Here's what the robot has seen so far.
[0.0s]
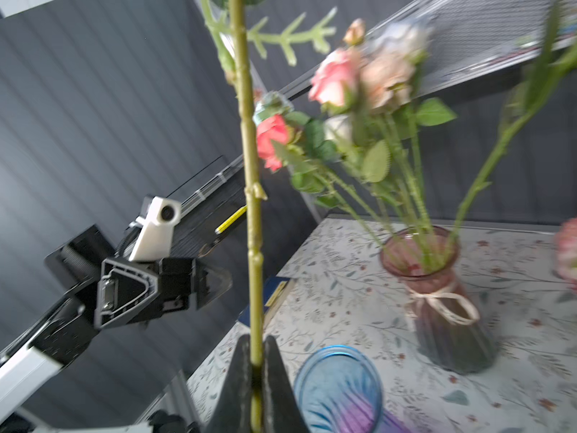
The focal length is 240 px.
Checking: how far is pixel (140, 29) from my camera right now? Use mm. About 619 millimeters.
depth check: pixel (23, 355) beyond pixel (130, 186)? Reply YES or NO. NO.
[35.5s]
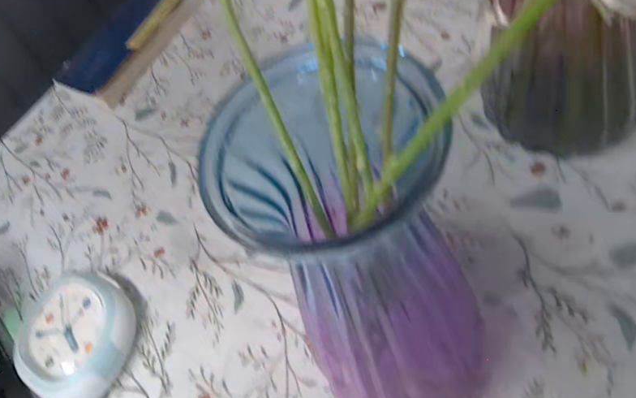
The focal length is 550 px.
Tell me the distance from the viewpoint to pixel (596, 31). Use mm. About 346 millimeters.
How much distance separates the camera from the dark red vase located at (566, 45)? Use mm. About 356 millimeters.
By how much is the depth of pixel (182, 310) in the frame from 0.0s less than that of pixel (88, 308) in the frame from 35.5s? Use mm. 119 millimeters.
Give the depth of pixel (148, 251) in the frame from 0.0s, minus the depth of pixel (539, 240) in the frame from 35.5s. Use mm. -120 millimeters.
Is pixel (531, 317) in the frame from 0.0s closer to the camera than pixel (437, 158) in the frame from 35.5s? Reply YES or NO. NO.
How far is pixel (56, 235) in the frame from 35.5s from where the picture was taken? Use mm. About 530 millimeters.
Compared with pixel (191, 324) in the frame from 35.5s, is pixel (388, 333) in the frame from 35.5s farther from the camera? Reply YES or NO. NO.
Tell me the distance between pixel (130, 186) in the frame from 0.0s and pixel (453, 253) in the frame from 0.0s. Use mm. About 718 millimeters.
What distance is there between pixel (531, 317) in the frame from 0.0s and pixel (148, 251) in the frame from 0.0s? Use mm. About 595 millimeters.
